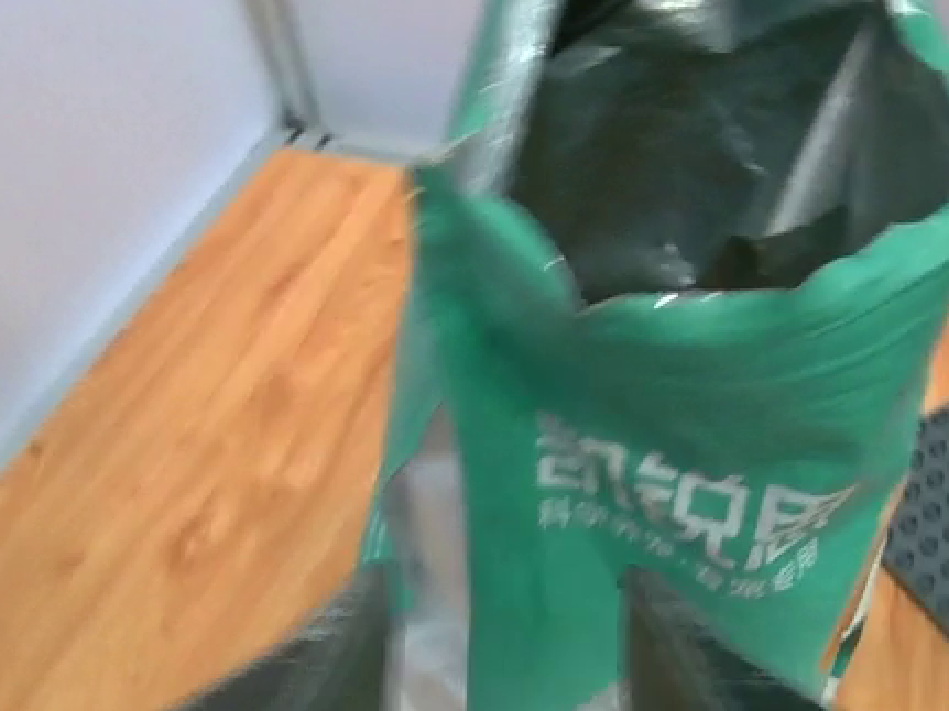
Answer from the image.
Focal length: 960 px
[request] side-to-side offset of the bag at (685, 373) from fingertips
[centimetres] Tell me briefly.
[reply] Roughly 2.6 cm right.
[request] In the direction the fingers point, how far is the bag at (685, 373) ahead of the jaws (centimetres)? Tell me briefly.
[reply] Close to 2.0 cm.
